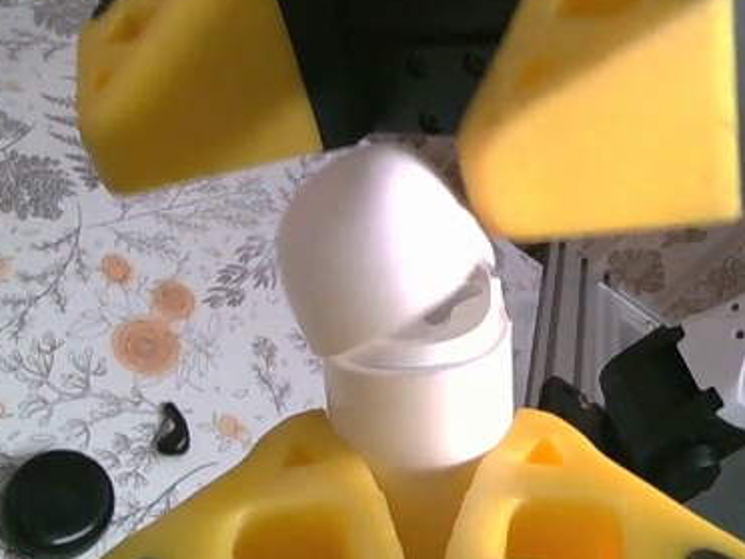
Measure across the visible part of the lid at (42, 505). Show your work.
Actual span ~ 4.6 cm
Edge pixels: (1, 505), (113, 505)
Apparent span = 113 - 1 = 112 px
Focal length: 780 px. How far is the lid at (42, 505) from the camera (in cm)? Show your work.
Depth = focal length * actual span / apparent span = 780 * 4.6 / 112 = 32.0 cm
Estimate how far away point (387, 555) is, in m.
0.064
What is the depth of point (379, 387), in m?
0.077
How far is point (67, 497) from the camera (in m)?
0.346
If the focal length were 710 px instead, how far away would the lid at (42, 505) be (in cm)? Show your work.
Depth = focal length * actual span / apparent span = 710 * 4.6 / 112 = 29.2 cm
